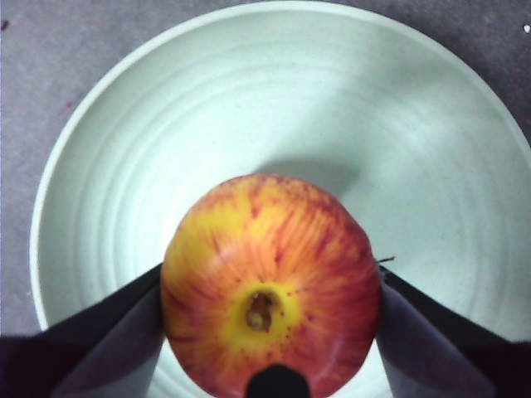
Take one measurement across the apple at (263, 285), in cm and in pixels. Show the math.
Actual size ≈ 6.1 cm
Edges: (161, 286), (379, 284)
Size in pixels = √((379 − 161)² + (286 − 284)²) = 218 px
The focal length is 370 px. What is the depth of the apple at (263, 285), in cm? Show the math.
Depth = focal length × actual size / size in pixels = 370 × 6.1 / 218 = 10.4 cm
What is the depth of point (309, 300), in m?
0.10
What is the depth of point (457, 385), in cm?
7.8
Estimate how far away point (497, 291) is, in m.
0.15
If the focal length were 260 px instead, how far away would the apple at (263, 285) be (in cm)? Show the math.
Depth = focal length × actual size / size in pixels = 260 × 6.1 / 218 = 7.3 cm
